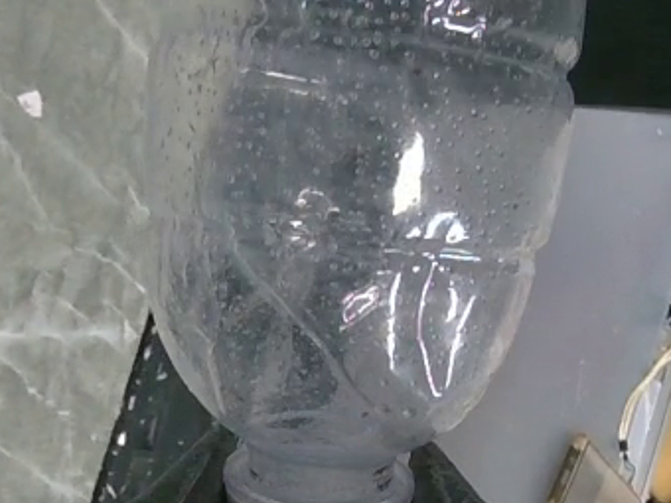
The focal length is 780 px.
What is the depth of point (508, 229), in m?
0.118
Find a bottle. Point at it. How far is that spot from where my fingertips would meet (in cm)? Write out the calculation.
Where the fingertips would meet: at (327, 454), depth ≈ 14.9 cm
Bottle: at (358, 121), depth ≈ 10.4 cm
Forward = object depth − fingertip depth = 10.4 − 14.9 = -4.5 cm
Right of the fingertips ≈ 0.6 cm
Down from the fingertips ≈ -5.0 cm
Total distance = √(forward² + right² + down²) = √((-4.5)² + 0.6² + (-5.0)²) = 6.8 cm
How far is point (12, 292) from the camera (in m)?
0.287
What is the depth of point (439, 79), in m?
0.105
